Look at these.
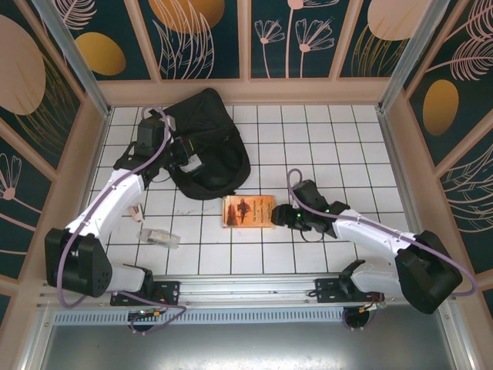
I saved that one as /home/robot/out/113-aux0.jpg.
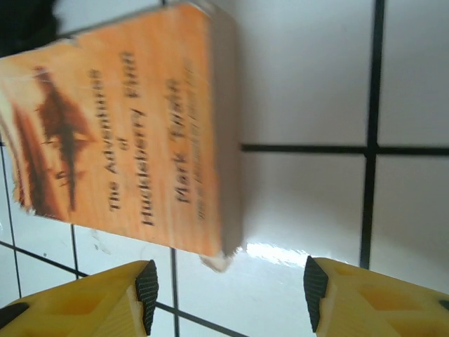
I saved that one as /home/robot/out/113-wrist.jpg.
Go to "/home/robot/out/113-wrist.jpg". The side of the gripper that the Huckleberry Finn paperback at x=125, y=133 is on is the left.
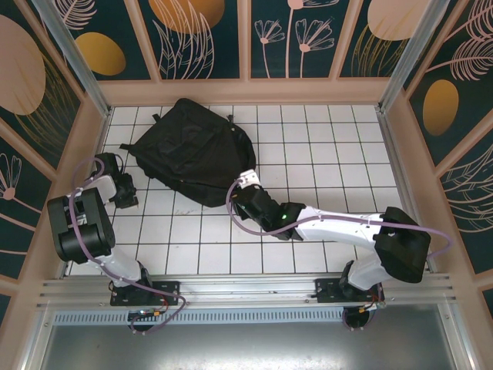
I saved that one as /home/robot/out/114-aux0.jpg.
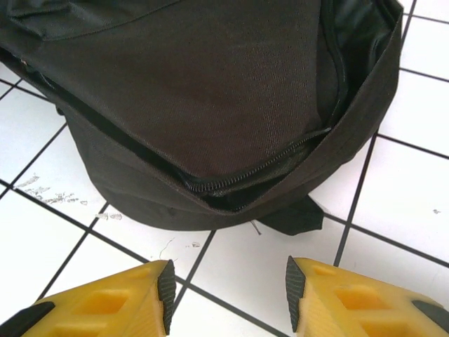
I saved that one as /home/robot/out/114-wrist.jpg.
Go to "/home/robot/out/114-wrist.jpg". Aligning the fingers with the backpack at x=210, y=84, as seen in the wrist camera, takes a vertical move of 0.043 metres up.
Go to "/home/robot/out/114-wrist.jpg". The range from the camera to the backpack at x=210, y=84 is 0.180 metres.
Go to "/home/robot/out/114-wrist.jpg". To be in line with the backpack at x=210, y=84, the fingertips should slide 0.011 metres to the left.
